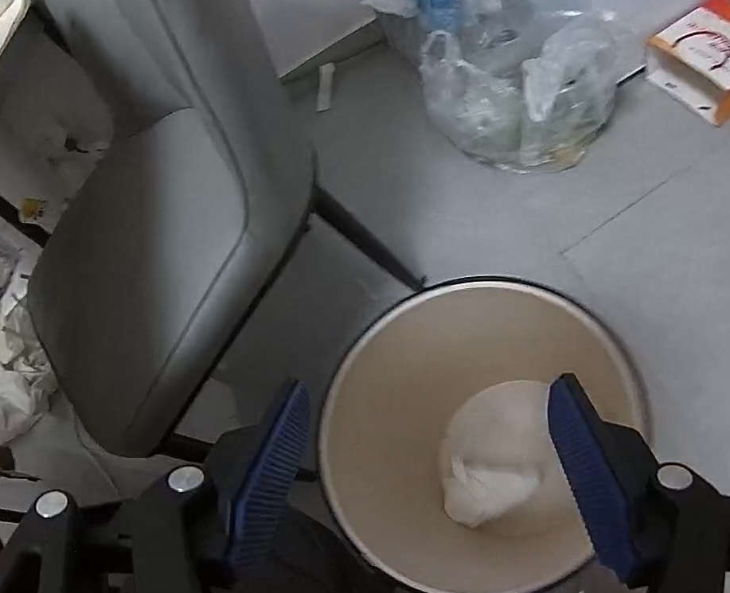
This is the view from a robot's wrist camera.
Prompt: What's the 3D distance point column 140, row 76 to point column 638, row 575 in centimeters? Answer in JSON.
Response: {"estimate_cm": 73.4}

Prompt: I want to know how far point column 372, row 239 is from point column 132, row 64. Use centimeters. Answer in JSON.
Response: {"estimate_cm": 43.7}

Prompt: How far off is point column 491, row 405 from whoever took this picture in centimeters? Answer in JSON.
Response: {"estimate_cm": 53.3}

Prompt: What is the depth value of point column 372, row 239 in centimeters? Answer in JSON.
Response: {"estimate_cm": 70.1}

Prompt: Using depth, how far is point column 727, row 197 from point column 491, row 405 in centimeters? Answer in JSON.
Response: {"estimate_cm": 58.1}

